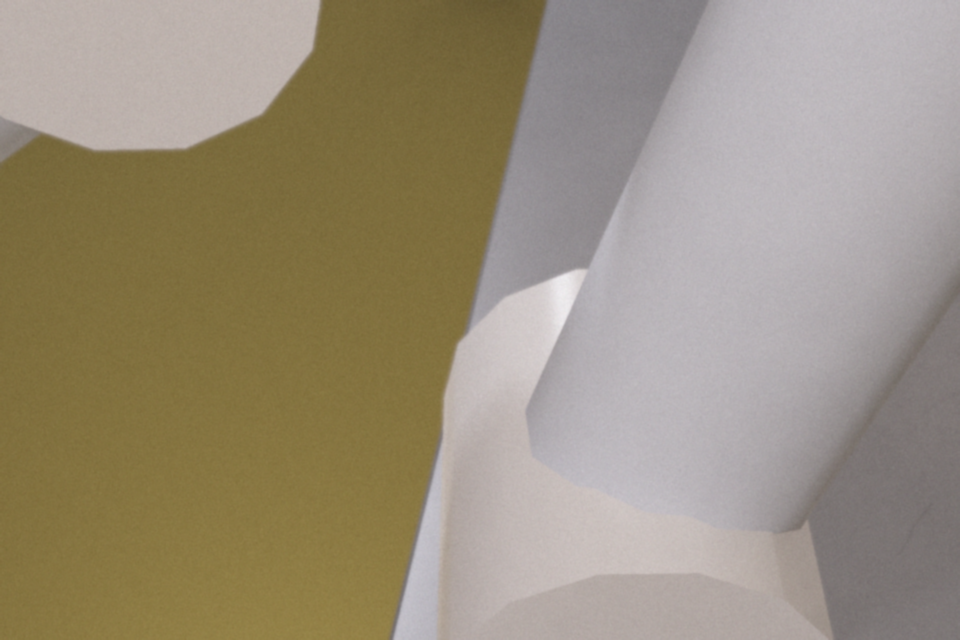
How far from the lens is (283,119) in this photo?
2.305 metres

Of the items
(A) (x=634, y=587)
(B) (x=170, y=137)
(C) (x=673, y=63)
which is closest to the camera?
(A) (x=634, y=587)

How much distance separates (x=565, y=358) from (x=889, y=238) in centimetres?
8.3

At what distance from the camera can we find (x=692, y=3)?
86.5 cm

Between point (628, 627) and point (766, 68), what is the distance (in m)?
0.121

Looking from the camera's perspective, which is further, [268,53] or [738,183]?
[268,53]

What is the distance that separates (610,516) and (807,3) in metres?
0.116

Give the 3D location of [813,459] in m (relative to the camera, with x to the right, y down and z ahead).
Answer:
(0.067, 0.028, 0.299)

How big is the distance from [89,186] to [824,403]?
2.019m

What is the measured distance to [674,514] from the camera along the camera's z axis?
30.7 centimetres

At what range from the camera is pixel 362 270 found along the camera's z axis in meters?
2.018

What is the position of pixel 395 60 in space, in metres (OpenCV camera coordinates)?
(-0.139, -0.426, 2.426)

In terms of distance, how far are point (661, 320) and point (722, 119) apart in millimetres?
43

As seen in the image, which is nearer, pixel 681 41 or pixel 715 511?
pixel 715 511

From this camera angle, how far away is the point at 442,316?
194.1 cm

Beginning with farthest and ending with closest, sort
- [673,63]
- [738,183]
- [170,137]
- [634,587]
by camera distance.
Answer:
[673,63] → [170,137] → [634,587] → [738,183]

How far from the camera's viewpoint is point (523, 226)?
0.710 metres

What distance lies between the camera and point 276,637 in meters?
1.561

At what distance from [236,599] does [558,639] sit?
134.2cm

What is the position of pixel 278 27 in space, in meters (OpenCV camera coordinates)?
(-0.041, -0.060, 0.304)

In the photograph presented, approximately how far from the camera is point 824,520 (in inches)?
22.26

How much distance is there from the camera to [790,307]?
0.270 meters
